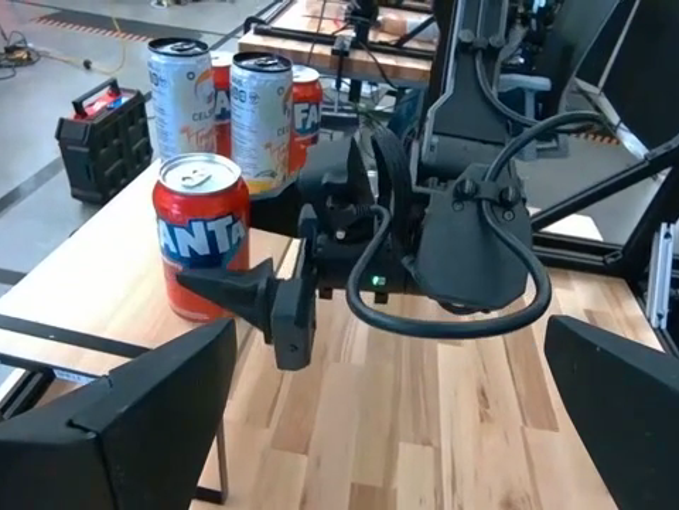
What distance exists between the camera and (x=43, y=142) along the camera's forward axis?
8.441 feet

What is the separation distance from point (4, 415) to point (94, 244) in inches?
6.90

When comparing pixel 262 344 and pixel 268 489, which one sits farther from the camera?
pixel 262 344

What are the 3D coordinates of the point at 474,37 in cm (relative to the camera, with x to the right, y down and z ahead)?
(10.3, -16.5, 34.4)

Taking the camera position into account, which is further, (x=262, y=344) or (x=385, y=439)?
(x=262, y=344)

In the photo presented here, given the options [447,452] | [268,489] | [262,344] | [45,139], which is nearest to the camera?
[268,489]

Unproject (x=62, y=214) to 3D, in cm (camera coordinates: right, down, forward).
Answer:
(-124.4, -18.1, 208.9)

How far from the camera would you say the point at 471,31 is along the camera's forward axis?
346 millimetres

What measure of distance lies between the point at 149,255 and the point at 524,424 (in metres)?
0.429

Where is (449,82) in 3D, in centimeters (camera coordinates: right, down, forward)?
(8.3, -13.0, 34.4)

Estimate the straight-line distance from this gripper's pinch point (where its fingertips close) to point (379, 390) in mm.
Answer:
428

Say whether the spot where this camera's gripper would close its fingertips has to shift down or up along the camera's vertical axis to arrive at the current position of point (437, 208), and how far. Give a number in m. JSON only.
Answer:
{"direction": "up", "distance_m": 0.045}

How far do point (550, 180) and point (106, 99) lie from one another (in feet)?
8.193

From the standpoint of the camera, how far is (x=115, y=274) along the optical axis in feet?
1.323

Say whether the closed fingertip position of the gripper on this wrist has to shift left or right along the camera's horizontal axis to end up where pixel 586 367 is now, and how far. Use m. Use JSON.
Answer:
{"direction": "right", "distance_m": 0.036}

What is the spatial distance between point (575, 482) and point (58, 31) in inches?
191.15

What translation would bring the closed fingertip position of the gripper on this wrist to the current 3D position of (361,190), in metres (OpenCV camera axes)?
(0.000, -0.061, 0.182)

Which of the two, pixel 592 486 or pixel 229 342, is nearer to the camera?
pixel 229 342

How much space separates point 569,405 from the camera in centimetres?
9.5

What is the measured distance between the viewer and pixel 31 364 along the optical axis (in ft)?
1.073

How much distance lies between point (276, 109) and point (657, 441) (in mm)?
400

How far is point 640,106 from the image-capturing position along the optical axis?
3599 millimetres

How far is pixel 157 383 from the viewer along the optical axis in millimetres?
72

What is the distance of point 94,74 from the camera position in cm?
343.4

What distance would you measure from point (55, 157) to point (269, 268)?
8.726 ft

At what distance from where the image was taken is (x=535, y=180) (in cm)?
279.3

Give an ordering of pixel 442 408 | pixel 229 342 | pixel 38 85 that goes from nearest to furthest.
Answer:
pixel 229 342 < pixel 442 408 < pixel 38 85
